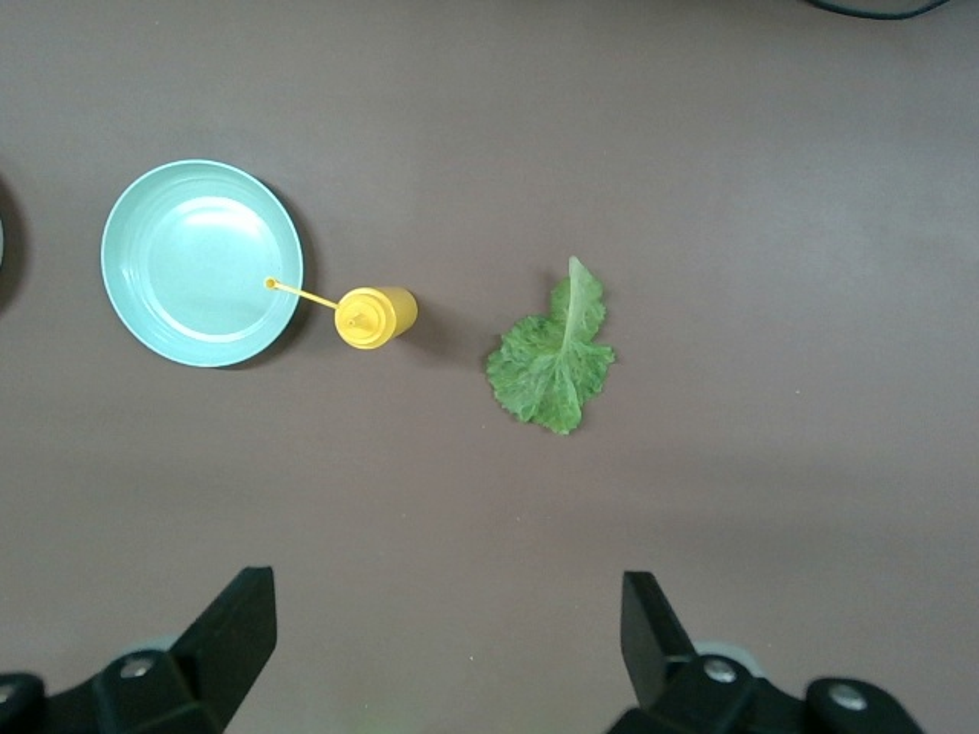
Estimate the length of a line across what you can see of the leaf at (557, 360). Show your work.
Real size ~ 13.9 cm
Edge pixels: (513, 411), (605, 307)
Size in the image = sqrt((605 - 513)**2 + (411 - 307)**2) = 139 px
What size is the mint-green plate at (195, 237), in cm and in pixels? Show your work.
Real size ~ 19.9 cm
Edge pixels: (201, 161), (201, 366)
Size in the image = 366 - 161 = 205 px
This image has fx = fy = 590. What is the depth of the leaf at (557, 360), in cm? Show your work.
Distance = focal length * real size / size in the image = 590 * 13.9 / 139 = 59.0 cm
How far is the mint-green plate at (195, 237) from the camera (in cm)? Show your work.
Distance = focal length * real size / size in the image = 590 * 19.9 / 205 = 57.3 cm
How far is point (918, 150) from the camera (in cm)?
56.5
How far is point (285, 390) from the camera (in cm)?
61.3
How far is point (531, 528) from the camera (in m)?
0.63
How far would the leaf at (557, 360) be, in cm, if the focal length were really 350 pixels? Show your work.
Distance = focal length * real size / size in the image = 350 * 13.9 / 139 = 35.0 cm
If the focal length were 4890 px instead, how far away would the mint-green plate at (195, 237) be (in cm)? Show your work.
Distance = focal length * real size / size in the image = 4890 * 19.9 / 205 = 474.7 cm
